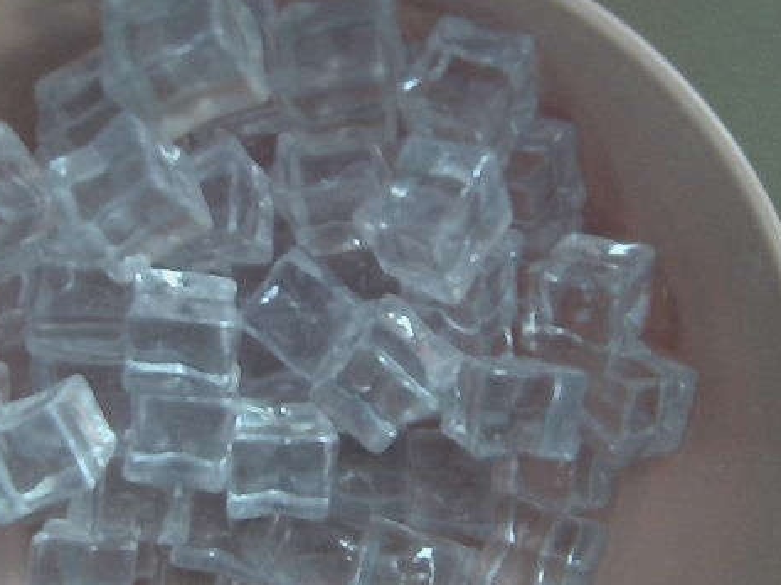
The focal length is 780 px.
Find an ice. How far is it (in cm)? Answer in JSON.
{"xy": [41, 449], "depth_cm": 16.8}
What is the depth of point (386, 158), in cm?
15.5
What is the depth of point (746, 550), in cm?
15.8
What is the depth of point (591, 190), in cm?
17.3
